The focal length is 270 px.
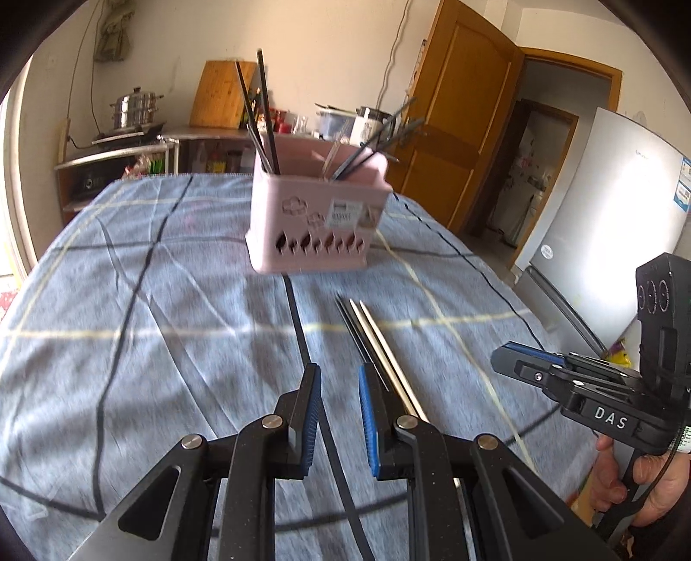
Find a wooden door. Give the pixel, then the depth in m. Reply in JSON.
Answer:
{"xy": [458, 108], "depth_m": 1.181}

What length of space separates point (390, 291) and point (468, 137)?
5.462ft

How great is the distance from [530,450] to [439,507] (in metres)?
0.228

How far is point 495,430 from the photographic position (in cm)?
19.3

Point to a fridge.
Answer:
(613, 207)

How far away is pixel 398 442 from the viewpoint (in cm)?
7.2

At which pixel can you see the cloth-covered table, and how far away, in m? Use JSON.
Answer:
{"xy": [130, 302], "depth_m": 0.195}

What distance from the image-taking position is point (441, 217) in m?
1.759

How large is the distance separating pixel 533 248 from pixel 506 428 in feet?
9.415

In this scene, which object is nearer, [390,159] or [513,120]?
[390,159]

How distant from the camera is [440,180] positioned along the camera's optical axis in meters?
1.538

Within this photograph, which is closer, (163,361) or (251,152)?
(163,361)

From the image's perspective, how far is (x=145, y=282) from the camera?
21.9cm

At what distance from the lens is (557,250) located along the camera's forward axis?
73.5cm

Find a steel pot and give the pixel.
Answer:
(133, 108)

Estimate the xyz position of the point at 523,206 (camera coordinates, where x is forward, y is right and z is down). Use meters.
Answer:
(3.050, 2.650, -1.404)

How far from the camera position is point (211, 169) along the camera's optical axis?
1258 millimetres

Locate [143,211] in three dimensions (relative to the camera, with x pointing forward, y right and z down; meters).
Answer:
(0.322, -0.323, -0.147)

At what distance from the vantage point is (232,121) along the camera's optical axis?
1158 millimetres

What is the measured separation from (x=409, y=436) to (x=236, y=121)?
5.424ft

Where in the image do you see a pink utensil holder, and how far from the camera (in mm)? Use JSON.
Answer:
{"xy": [318, 215], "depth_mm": 268}
